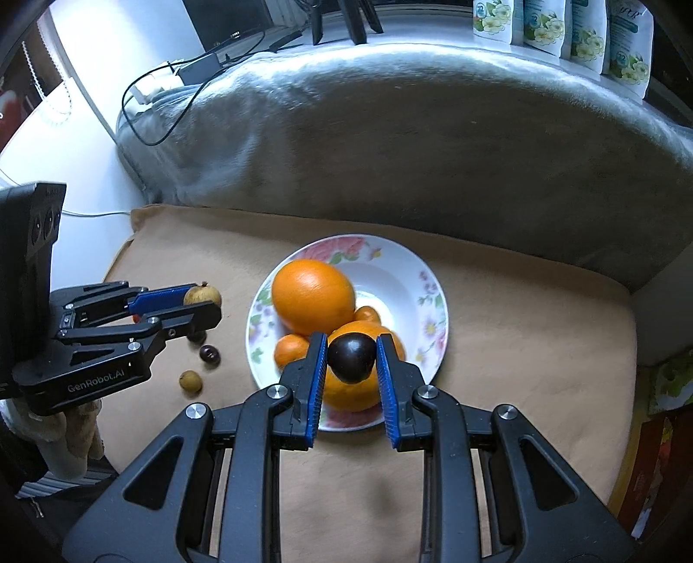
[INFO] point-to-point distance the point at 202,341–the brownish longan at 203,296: 6 in
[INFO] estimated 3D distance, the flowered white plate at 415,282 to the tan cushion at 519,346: 5 in
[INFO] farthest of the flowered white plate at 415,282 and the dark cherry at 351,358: the flowered white plate
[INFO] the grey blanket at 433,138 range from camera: 7 in
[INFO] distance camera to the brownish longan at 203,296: 6 in
